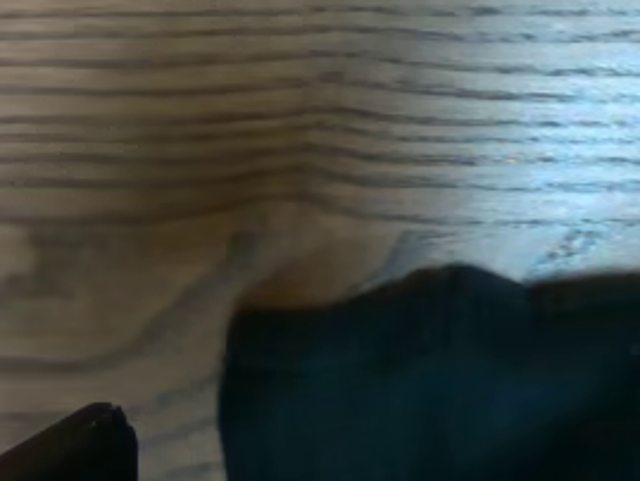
Camera distance of the spot at (427, 120), in mm? Answer: 140 mm
I want to know how far the spot at (193, 336) is from the spot at (198, 253). Report lengths in mm. Answer: 15 mm
Estimate the distance between the camera and the spot at (617, 29). Report lengths in mm. Answer: 133 mm
